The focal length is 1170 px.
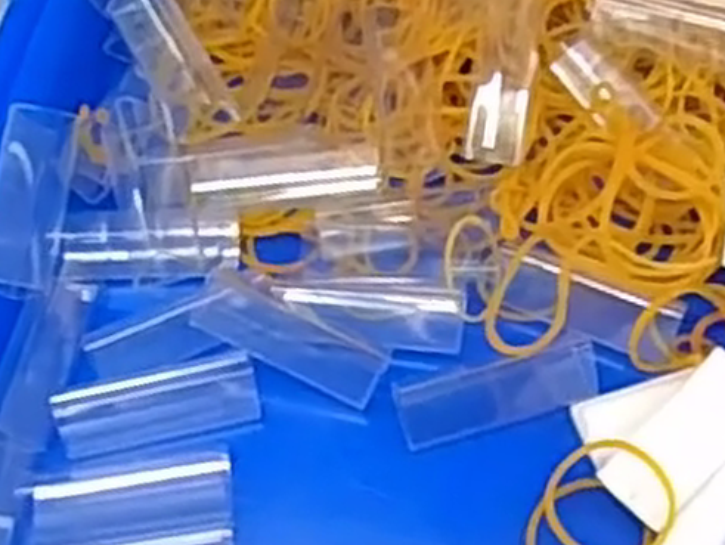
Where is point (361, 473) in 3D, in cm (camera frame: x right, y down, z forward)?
(0.0, 5.5, 31.9)

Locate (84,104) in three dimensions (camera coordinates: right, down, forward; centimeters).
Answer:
(-8.6, -5.2, 36.5)

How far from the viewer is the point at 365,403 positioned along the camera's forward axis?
32.5 cm

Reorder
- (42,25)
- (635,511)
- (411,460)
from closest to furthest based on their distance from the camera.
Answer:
(635,511) < (411,460) < (42,25)

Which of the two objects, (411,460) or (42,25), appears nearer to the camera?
(411,460)

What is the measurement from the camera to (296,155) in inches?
14.20

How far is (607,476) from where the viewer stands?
0.295 m

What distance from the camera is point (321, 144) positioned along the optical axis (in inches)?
14.28

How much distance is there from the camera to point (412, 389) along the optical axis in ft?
1.049

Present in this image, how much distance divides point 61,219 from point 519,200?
0.440 ft

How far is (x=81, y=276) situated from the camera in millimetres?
347

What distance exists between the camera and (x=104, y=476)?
1.061ft

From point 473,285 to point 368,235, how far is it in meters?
0.035

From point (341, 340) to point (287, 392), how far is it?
0.022 metres

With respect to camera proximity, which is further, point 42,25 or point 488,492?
point 42,25

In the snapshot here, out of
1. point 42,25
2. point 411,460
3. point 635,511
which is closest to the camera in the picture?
point 635,511

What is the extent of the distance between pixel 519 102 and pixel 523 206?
0.111ft

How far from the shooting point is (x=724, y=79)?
355 mm

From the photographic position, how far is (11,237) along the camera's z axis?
1.101 ft

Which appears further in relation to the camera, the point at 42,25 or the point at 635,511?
the point at 42,25

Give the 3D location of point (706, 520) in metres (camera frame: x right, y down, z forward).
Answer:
(0.085, 0.061, 0.286)

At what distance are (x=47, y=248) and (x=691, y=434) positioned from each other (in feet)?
0.614
